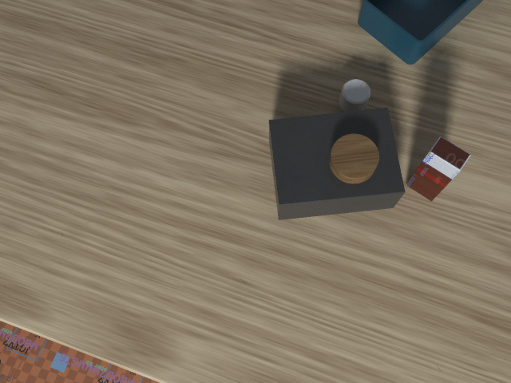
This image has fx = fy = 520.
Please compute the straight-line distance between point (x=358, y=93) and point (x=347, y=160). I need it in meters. 0.088 m
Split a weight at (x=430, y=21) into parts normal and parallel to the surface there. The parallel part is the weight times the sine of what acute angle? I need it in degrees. 0 deg
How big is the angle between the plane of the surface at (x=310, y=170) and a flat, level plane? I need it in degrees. 0 deg
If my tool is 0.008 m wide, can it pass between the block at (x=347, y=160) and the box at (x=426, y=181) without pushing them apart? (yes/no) yes
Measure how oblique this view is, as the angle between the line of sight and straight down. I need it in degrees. 19 deg
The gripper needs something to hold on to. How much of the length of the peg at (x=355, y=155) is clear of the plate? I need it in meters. 0.013 m
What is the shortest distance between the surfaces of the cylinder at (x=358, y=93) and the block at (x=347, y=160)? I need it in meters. 0.018 m
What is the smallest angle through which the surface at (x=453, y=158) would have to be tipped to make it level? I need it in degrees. 0 deg
